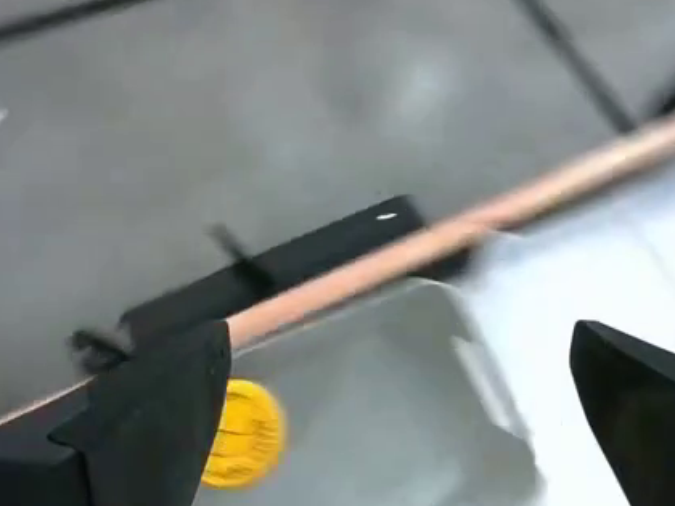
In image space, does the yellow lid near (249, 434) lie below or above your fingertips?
below
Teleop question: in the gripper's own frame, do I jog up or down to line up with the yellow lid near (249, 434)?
down
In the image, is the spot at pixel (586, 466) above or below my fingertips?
below
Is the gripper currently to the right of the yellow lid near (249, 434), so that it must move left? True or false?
true
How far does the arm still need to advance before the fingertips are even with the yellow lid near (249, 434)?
0.153 m
